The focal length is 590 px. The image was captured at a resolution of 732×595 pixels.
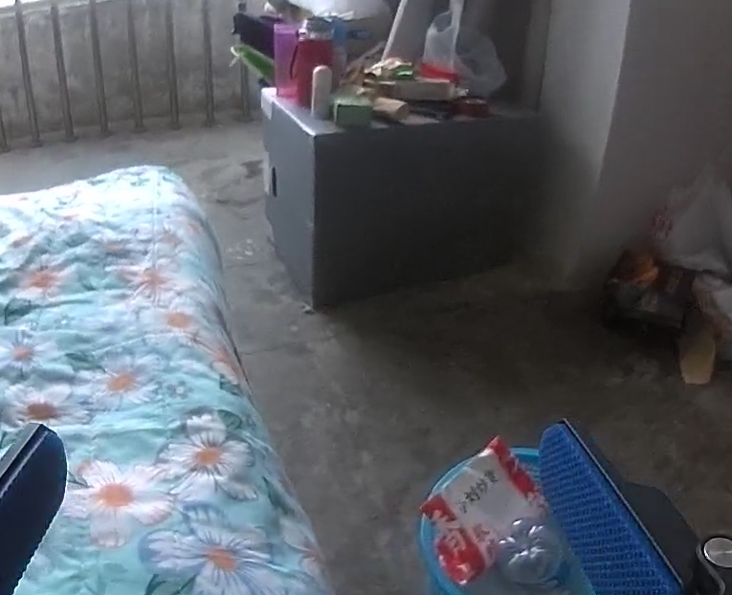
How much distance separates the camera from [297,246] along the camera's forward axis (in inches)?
50.79

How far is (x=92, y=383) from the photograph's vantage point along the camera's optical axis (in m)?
0.37

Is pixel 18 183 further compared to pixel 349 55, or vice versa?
pixel 18 183

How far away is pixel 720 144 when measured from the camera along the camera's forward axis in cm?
135.0

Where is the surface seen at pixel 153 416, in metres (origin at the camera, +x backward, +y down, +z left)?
(-0.350, 0.077, 0.134)

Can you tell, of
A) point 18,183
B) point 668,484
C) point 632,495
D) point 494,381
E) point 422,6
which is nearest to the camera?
point 632,495

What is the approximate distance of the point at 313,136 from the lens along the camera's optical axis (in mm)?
1063

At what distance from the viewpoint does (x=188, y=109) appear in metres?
2.25

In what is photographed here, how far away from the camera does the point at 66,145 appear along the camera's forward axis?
2072 millimetres

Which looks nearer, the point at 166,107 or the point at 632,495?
the point at 632,495

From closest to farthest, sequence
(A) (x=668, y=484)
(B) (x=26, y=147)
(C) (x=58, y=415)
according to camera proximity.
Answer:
(C) (x=58, y=415)
(A) (x=668, y=484)
(B) (x=26, y=147)

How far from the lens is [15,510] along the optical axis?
0.08 meters

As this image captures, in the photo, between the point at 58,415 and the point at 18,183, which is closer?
the point at 58,415

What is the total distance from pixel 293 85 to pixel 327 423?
72.4cm

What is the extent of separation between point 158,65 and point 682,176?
6.294ft

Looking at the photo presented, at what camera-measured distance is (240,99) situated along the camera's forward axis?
7.575 ft

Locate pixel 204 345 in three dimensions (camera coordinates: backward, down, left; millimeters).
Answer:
(-419, 36, 118)

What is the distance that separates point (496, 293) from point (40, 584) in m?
1.25

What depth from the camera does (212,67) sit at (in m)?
2.19

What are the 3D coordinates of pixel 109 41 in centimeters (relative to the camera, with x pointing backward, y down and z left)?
(-197.4, -100.1, 98.8)

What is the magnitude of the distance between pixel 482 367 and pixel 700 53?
93.4cm

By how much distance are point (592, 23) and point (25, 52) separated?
2.00m

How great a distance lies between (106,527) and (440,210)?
1.10m
